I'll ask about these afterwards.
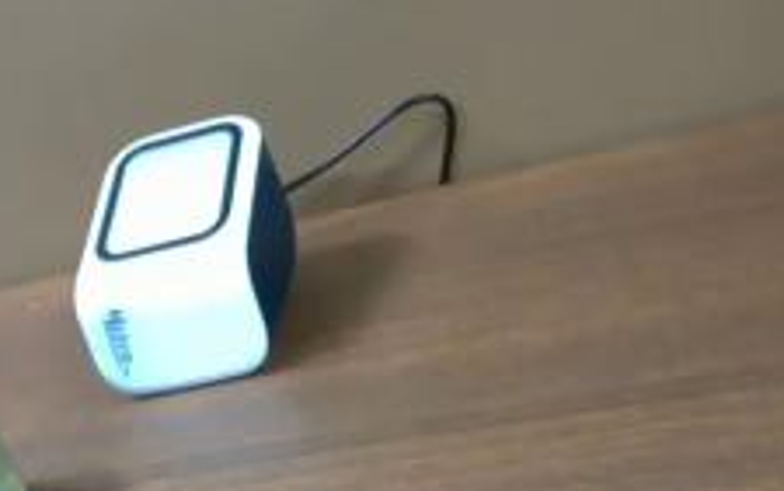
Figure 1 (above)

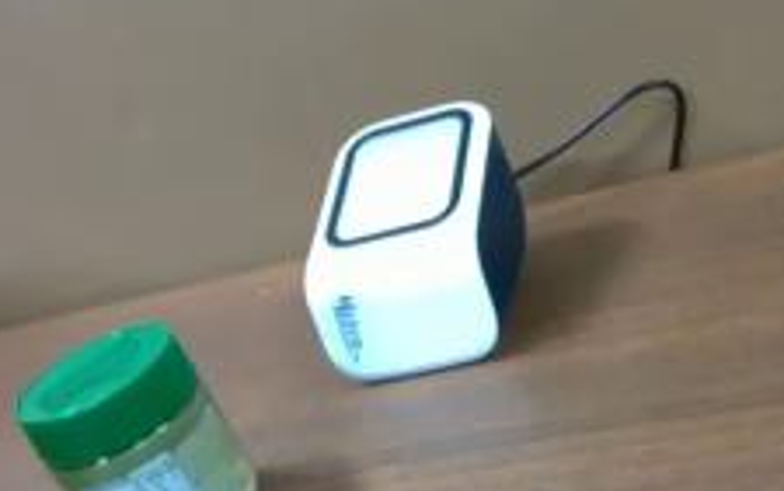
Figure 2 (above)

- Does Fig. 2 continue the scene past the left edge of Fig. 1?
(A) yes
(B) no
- A
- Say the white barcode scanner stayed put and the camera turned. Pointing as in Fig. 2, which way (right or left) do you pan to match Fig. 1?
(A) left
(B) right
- B
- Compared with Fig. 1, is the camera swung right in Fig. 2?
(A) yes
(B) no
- B
